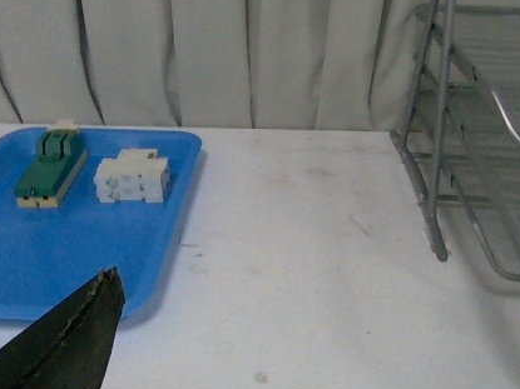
the green flat component @ (50,170) aperture needed (centimeters):
5.7
depth to the rack @ (441,114) (centimeters):
52.1
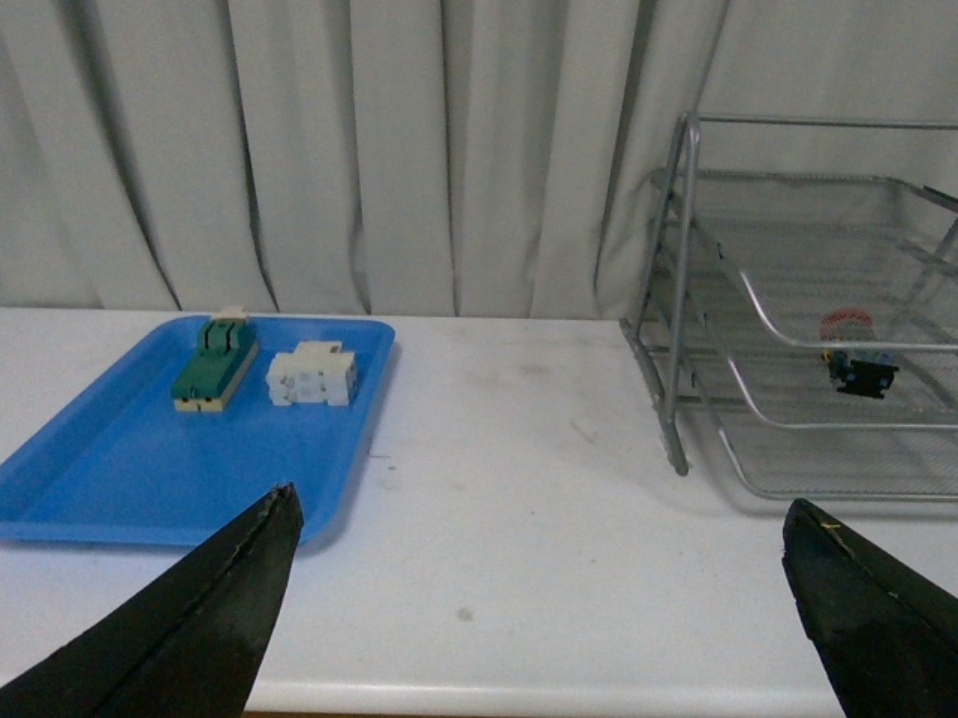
the white block component @ (310,374) aperture needed (centimeters):
8.3
depth to the flat blue plastic tray @ (90,479) (centimeters):
49.5
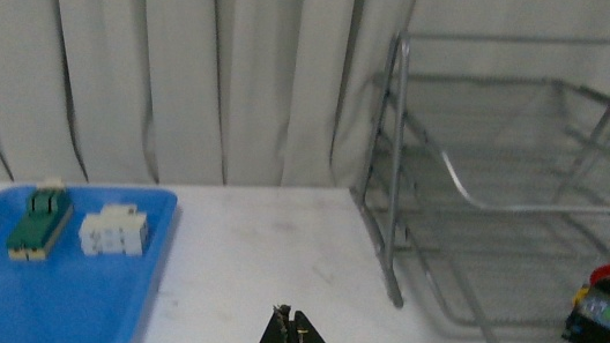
the white block @ (113,232) aperture needed (centimeters):
8.2
depth to the white block @ (113,232) (centimeters):
57.2
